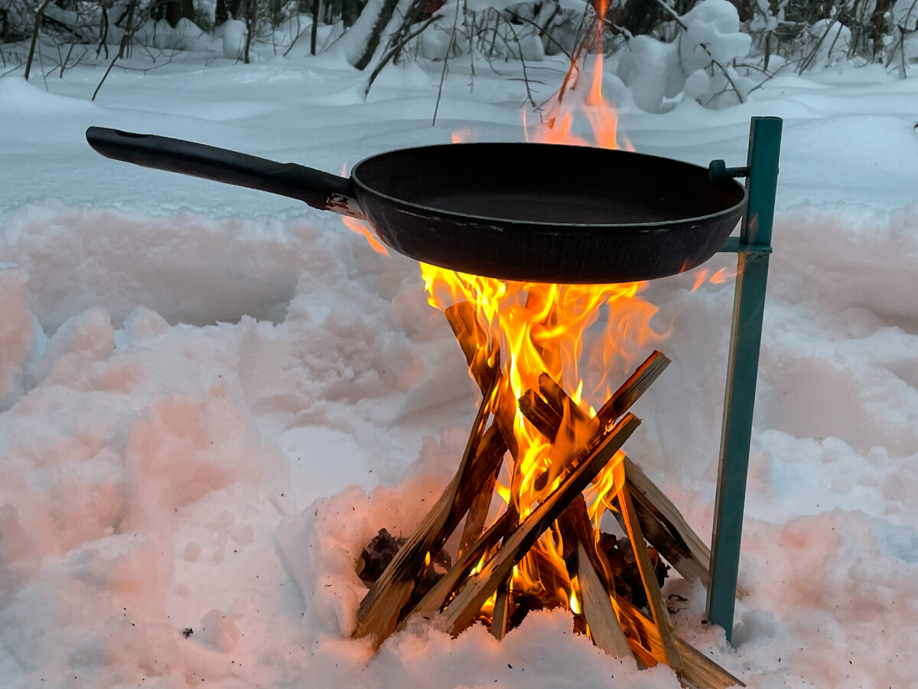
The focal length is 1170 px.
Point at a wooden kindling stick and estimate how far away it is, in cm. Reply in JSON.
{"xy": [428, 537], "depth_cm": 96.4}
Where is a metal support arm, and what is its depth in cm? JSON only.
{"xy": [740, 367], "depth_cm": 89.5}
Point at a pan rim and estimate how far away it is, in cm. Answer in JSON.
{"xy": [532, 224], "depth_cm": 73.2}
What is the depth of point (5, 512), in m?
0.992
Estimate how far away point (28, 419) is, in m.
1.129
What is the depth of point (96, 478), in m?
1.072
